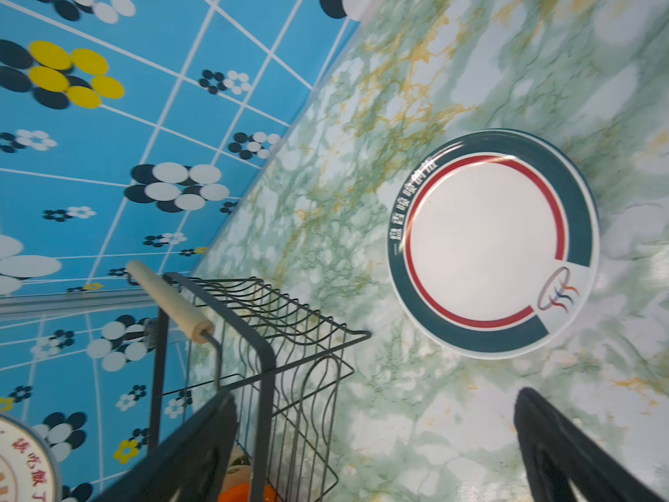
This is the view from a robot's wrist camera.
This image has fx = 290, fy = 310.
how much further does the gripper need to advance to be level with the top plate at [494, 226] around 179 mm
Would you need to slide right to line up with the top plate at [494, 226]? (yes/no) yes
